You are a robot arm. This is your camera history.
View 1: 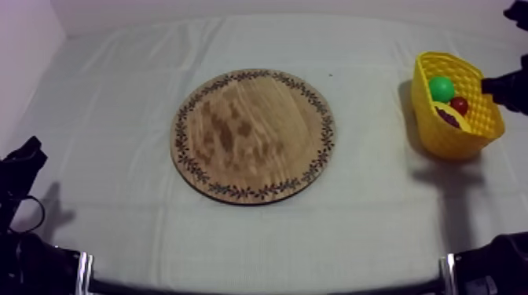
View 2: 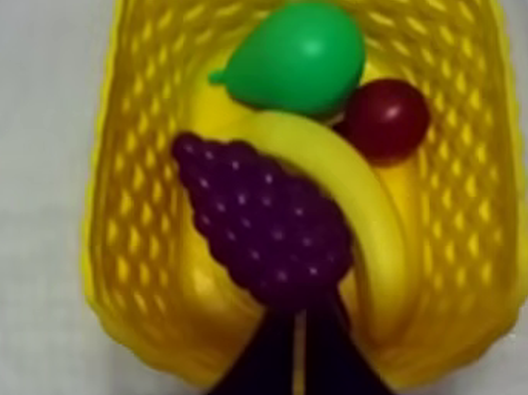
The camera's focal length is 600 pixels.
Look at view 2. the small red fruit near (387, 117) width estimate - 4 cm
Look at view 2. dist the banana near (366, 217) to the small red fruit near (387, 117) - 6 cm
